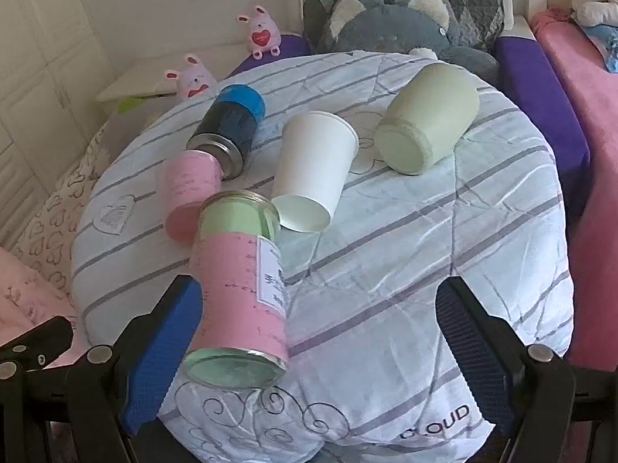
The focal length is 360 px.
[INFO] required jaw opening for the white paper cup at pixel 313,167: 2.3 inches
[INFO] closer to viewer the pink cup at pixel 184,189 vs the blue-black can: the pink cup
[INFO] the white paper cup at pixel 313,167 long side: 4.2 inches
[INFO] the pale green cup at pixel 426,126/the grey plush farther from lens: the grey plush
[INFO] camera range to the white paper cup at pixel 313,167: 11.3 inches
